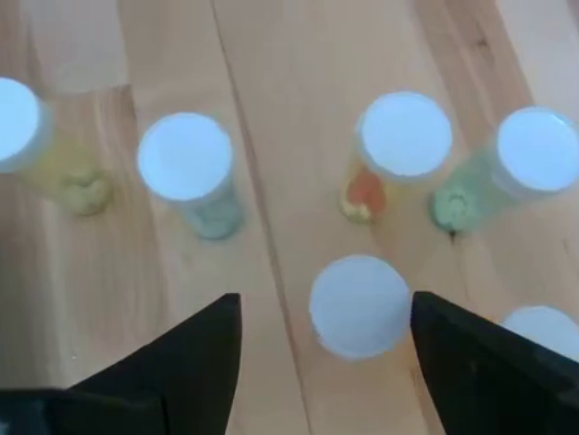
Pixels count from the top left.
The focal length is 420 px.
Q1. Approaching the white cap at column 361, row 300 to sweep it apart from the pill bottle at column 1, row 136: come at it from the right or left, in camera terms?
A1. Left.

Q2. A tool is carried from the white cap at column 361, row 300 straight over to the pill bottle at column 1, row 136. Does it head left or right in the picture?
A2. Left.

